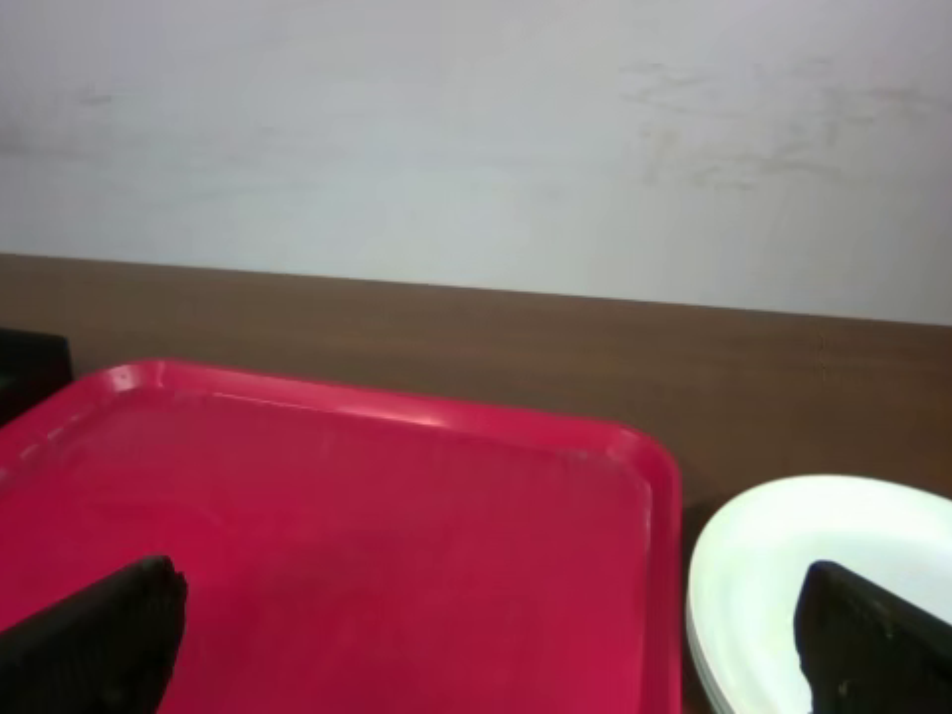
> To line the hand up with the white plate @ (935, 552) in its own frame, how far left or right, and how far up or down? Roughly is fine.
Move 22 centimetres right and 15 centimetres down.
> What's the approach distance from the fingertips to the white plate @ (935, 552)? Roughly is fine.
Approx. 17 centimetres.
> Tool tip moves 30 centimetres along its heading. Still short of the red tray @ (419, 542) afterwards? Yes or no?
No
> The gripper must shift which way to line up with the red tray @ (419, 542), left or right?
I'd say left.
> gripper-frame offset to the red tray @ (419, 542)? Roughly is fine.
It's 4 centimetres left, 16 centimetres down and 19 centimetres forward in the gripper's frame.
